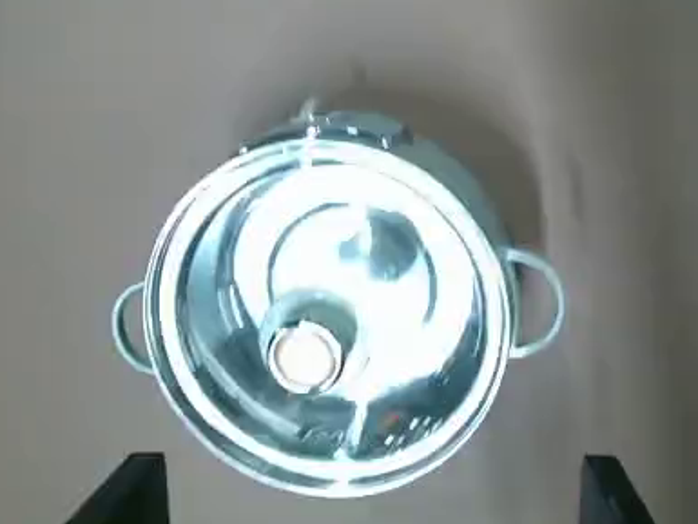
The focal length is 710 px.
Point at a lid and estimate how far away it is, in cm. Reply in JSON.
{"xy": [327, 318], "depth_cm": 42.0}
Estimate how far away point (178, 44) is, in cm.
55.8
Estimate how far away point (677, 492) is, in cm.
60.2
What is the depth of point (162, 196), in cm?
58.7
